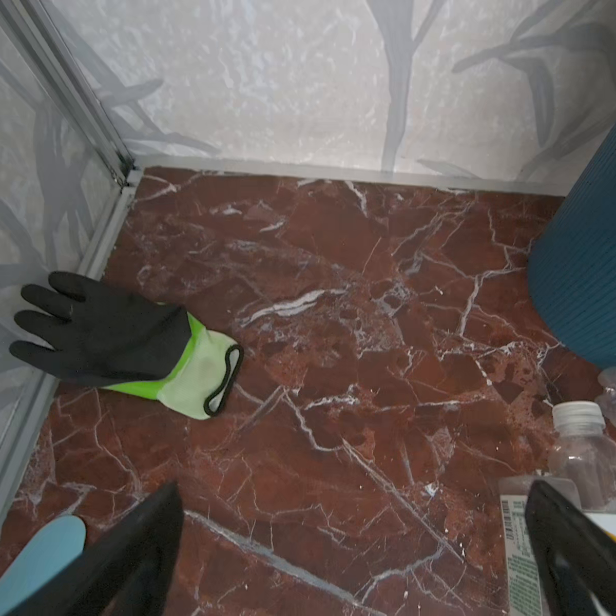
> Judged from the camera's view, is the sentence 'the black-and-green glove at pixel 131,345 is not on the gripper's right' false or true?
True
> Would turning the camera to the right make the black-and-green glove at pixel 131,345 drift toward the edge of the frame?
Yes
